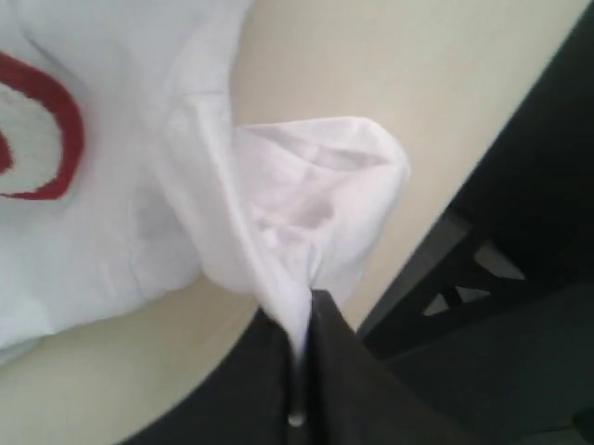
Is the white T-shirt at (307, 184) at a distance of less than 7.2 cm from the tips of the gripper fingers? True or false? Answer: False.
